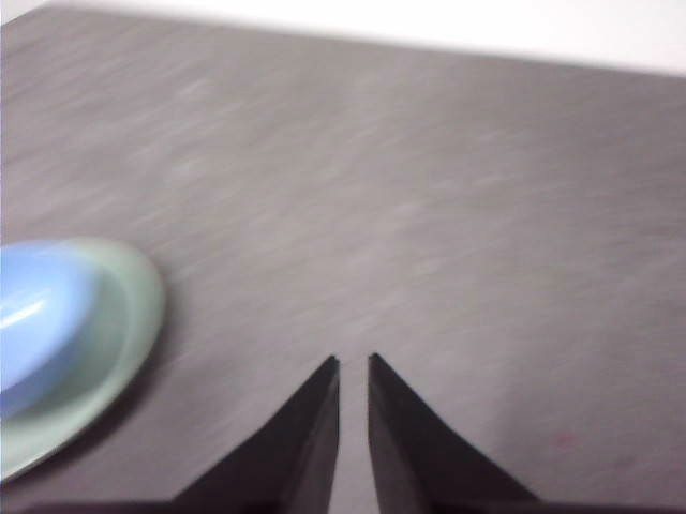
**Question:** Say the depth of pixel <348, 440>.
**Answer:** About 317 mm.

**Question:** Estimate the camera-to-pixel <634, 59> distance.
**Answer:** About 621 mm.

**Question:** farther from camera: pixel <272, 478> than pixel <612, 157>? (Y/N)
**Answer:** N.

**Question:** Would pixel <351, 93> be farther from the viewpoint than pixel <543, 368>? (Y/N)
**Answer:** Y.

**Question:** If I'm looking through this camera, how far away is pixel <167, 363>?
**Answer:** About 358 mm.

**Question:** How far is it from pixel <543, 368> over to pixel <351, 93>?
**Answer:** About 417 mm.

